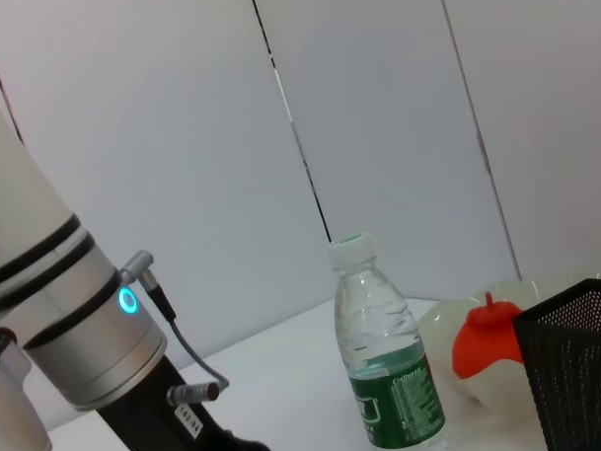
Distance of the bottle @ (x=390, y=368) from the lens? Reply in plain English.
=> Roughly 16.3 inches.
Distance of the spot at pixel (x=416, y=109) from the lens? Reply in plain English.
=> Roughly 28.8 inches.
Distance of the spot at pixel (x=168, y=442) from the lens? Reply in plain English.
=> Roughly 13.6 inches.
